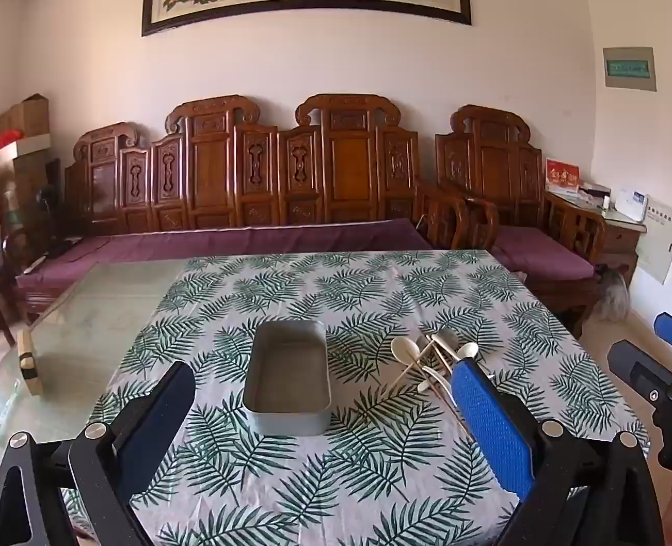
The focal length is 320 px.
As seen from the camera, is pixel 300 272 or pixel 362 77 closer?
pixel 300 272

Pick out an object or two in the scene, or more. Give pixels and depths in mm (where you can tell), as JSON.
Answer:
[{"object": "leaf-patterned tablecloth", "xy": [323, 479], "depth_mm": 336}, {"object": "small wooden block", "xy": [30, 361]}, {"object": "grey rectangular box", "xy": [287, 378], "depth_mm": 495}, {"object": "carved wooden sofa", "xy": [271, 191], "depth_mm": 1485}]

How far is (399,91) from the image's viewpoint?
140.2 centimetres

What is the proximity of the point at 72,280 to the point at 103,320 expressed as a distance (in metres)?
0.667

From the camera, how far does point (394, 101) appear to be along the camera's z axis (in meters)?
1.424

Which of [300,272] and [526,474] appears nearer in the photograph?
[526,474]

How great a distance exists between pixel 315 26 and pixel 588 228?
1.671 metres

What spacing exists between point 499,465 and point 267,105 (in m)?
1.649

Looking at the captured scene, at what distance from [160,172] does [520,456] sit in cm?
177.1

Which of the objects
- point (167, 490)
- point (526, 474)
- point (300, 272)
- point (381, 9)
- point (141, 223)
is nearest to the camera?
point (526, 474)

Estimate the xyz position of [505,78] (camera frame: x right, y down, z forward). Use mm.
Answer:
(960, -1086, 1348)

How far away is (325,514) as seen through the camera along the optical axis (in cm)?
29.0

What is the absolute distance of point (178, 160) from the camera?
1.422 m

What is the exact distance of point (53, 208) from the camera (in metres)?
1.249

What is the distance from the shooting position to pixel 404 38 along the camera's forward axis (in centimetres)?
127.3

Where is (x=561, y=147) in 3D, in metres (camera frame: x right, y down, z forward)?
(1.405, -0.769, 1.486)

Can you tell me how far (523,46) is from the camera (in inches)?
49.29

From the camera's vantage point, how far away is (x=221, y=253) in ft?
3.989
